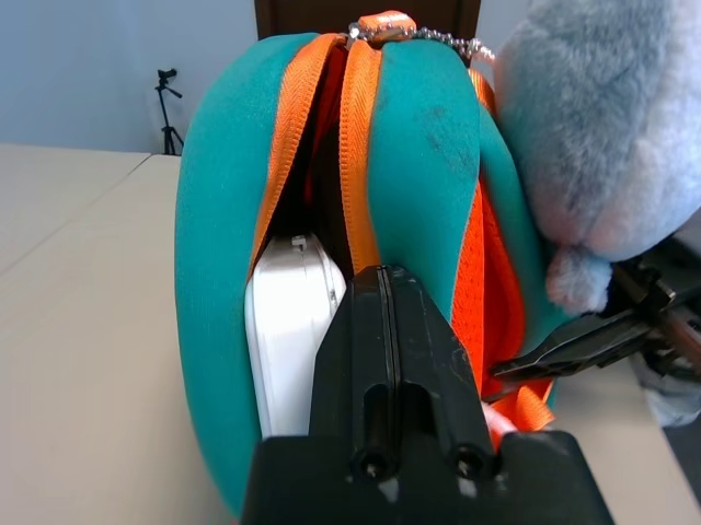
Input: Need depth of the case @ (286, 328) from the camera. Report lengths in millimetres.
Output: 104 mm.
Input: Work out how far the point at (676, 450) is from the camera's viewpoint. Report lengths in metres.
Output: 0.288 m.
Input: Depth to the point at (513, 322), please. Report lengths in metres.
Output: 0.154 m.
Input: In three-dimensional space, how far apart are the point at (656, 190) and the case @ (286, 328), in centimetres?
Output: 9.5 cm.
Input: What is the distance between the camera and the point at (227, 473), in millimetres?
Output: 116 mm.
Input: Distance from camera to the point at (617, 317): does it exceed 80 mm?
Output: Yep.
